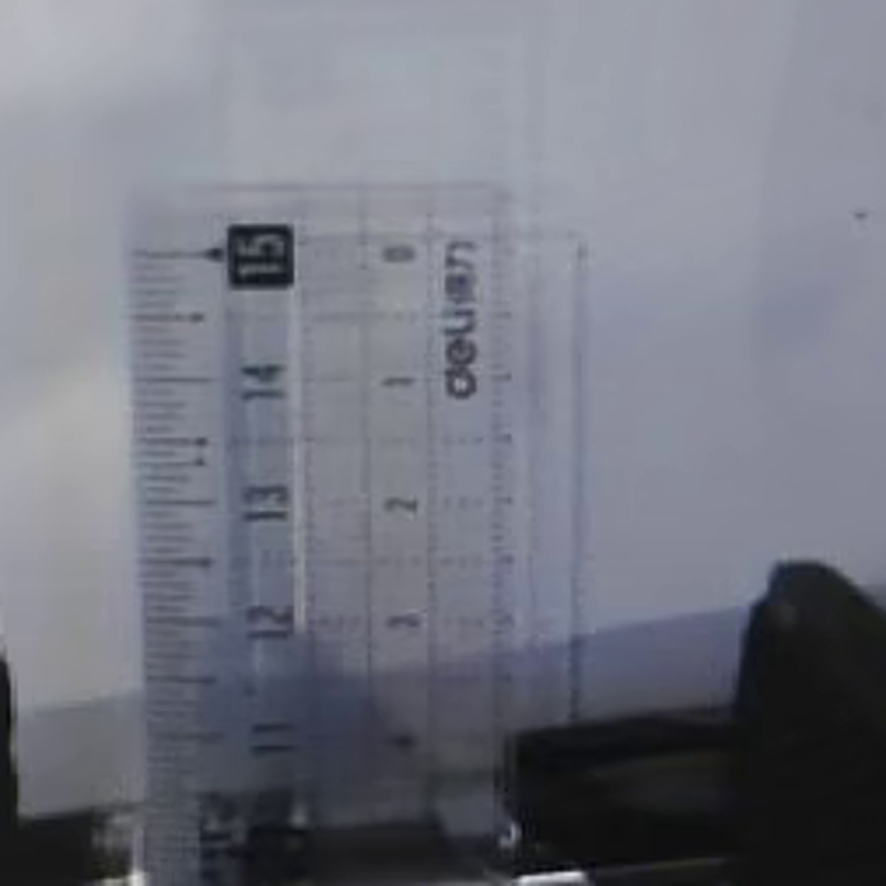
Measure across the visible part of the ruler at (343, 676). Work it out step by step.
Physical size ≈ 3.5 cm
Endpoints: (146, 679), (552, 674)
Apparent size = √((552 − 146)² + (679 − 674)²) = 406 px
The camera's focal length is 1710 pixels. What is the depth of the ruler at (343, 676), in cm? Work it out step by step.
Distance from the camera = focal length × physical size / apparent size = 1710 × 3.5 / 406 = 14.7 cm
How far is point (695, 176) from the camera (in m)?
0.141
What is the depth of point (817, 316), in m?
0.143
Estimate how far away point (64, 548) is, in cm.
15.0
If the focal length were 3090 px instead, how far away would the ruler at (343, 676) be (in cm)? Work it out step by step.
Distance from the camera = focal length × physical size / apparent size = 3090 × 3.5 / 406 = 26.6 cm
